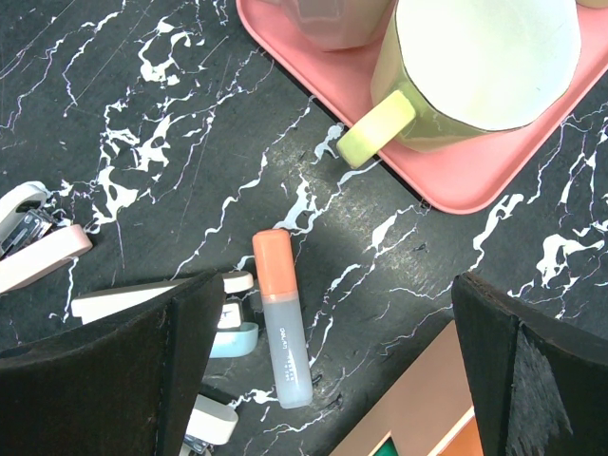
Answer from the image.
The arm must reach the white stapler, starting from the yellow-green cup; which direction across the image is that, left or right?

Left.

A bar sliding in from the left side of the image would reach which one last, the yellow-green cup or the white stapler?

The yellow-green cup.

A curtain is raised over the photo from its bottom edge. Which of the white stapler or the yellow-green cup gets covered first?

The white stapler.

